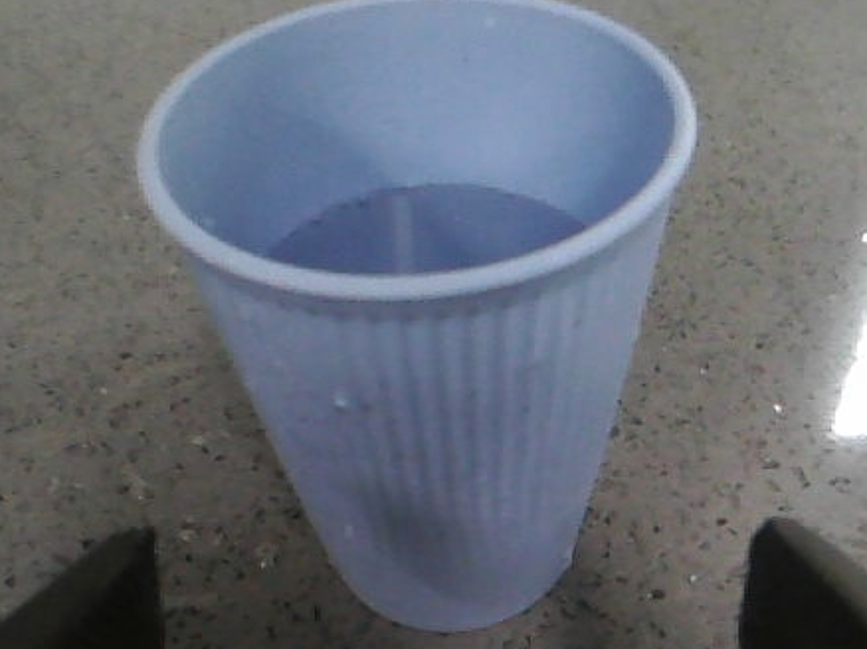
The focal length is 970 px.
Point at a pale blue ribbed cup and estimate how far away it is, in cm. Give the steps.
Location: (412, 188)
Edges: (345, 0), (591, 485)
Size in the image = √((591 − 345)² + (485 − 0)²) = 544 px
Physical size ≈ 9.9 cm
Distance from the camera = focal length × physical size ÷ size in the image = 970 × 9.9 ÷ 544 = 17.7 cm
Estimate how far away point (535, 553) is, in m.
0.185
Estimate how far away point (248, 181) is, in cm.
16.7
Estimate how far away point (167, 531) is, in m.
0.224
